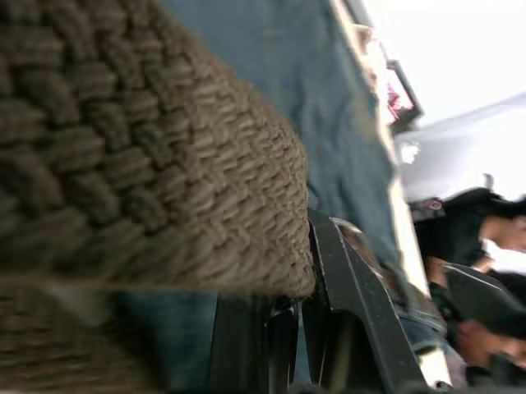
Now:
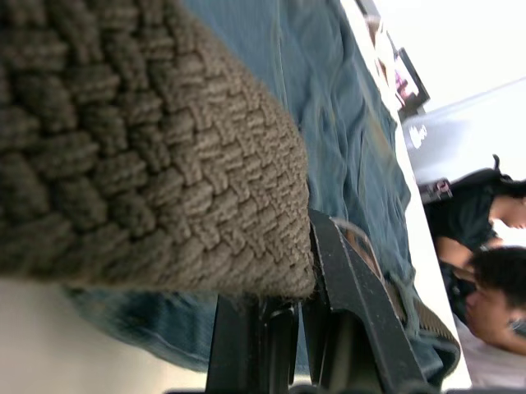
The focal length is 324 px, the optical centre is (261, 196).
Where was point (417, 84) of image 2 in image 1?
[411, 98]
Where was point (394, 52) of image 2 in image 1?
[387, 63]
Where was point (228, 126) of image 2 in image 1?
moved
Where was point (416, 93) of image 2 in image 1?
[409, 108]
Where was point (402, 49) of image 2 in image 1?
[396, 61]
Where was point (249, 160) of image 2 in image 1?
moved
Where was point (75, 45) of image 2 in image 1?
on the gripper
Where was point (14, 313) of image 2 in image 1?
out of view
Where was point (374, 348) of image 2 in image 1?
on the gripper
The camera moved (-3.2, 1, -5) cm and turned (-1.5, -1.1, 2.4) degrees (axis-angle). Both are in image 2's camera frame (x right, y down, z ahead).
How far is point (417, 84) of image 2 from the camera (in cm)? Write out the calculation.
Match in image 1: (411, 98)
Lens distortion: small
Corrected for the turn = (411, 98) rotated by (1.5, 1.1, -2.4) degrees = (415, 81)
Shift in y = 81 − 84 = -3 px, too small to triangulate
Depth by eye ≈ 97.0 cm
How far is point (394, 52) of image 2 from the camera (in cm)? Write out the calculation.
Match in image 1: (387, 63)
Lens distortion: small
Corrected for the turn = (387, 63) rotated by (1.5, 1.1, -2.4) degrees = (390, 47)
Shift in y = 47 − 52 = -5 px, too small to triangulate
Depth by eye ≈ 81.6 cm
